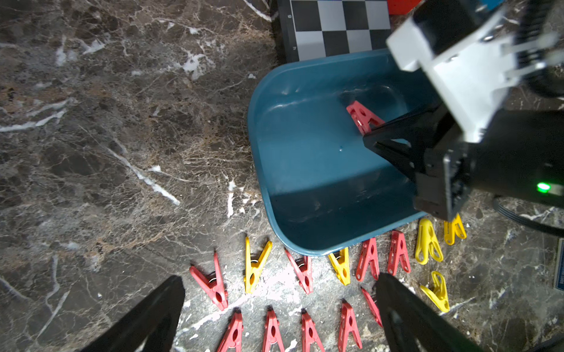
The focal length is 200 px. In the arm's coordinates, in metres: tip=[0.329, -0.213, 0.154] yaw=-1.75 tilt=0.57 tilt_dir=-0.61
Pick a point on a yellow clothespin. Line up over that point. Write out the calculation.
Yellow clothespin: pixel (253, 268)
Spot straight below the gripper: (245, 222)
Offset right in the image ≈ 0.008 m
Offset up in the image ≈ -0.045 m
Image right, in the arm's axes = (cos(yaw), sin(yaw)) = (cos(-1.75), sin(-1.75)) = (-0.178, -0.984)
Image up, in the arm's axes = (-sin(yaw), cos(yaw)) = (0.984, -0.178)
Move = offset right × image right + offset up × image up = 0.008 × (-0.178, -0.984) + (-0.045) × (0.984, -0.178) = (-0.046, 0.000) m
Target = tip + move = (0.329, -0.213) + (-0.046, 0.000) = (0.283, -0.213) m
Length of the move = √((-0.046)² + 0.000²) = 0.046 m
Lined up before the move (within 0.02 m)? 0.046 ≥ 0.02, so no
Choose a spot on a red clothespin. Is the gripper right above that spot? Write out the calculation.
Red clothespin: pixel (214, 289)
Spot straight below the gripper: (245, 222)
Offset right in the image ≈ -0.033 m
Offset up in the image ≈ -0.062 m
Image right, in the arm's axes = (cos(yaw), sin(yaw)) = (cos(-1.75), sin(-1.75)) = (-0.178, -0.984)
Image up, in the arm's axes = (-sin(yaw), cos(yaw)) = (0.984, -0.178)
Move = offset right × image right + offset up × image up = -0.033 × (-0.178, -0.984) + (-0.062) × (0.984, -0.178) = (-0.055, 0.044) m
Target = tip + move = (0.329, -0.213) + (-0.055, 0.044) = (0.274, -0.169) m
Length of the move = √((-0.055)² + 0.044²) = 0.070 m
Lined up (within 0.02 m)? 0.070 ≥ 0.02, so no
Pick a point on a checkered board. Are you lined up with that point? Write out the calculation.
Checkered board: pixel (326, 27)
Spot straight below the gripper: (245, 222)
Offset right in the image ≈ 0.085 m
Offset up in the image ≈ 0.208 m
Image right, in the arm's axes = (cos(yaw), sin(yaw)) = (cos(-1.75), sin(-1.75)) = (-0.178, -0.984)
Image up, in the arm's axes = (-sin(yaw), cos(yaw)) = (0.984, -0.178)
Move = offset right × image right + offset up × image up = 0.085 × (-0.178, -0.984) + 0.208 × (0.984, -0.178) = (0.190, -0.121) m
Target = tip + move = (0.329, -0.213) + (0.190, -0.121) = (0.519, -0.334) m
Length of the move = √(0.190² + (-0.121)²) = 0.225 m
Lined up (within 0.02 m)? 0.225 ≥ 0.02, so no
